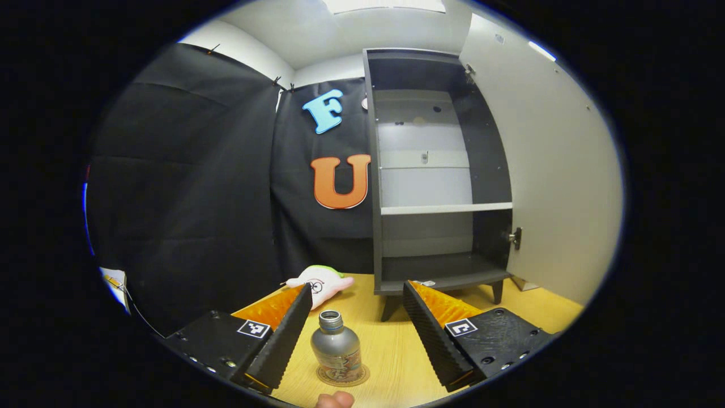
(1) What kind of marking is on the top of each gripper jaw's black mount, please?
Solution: A black-and-white square marker
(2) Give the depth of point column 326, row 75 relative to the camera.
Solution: Point column 326, row 75 sits about 114.7cm away.
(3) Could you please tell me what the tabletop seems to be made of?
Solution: Light wood or wood-effect board
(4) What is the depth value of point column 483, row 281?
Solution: Somewhere near 31.2cm.
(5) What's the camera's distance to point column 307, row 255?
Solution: I'd estimate 86.1cm.
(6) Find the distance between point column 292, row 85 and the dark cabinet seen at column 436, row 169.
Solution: Approximately 117.5cm.
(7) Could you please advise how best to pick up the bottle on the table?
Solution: Grip it gently around its body and keep it upright, as its top appears to be open.
